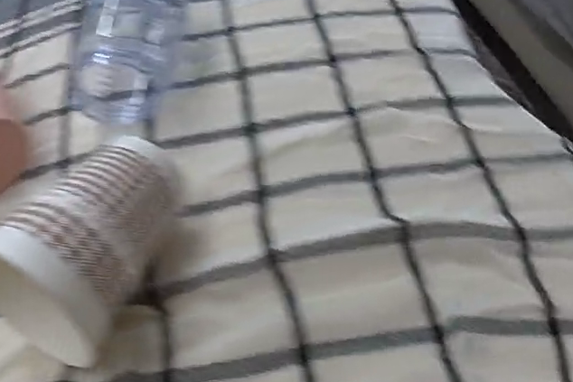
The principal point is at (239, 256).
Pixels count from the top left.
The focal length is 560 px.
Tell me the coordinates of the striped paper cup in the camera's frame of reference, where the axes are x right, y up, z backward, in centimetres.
(-6.6, 1.0, -20.5)
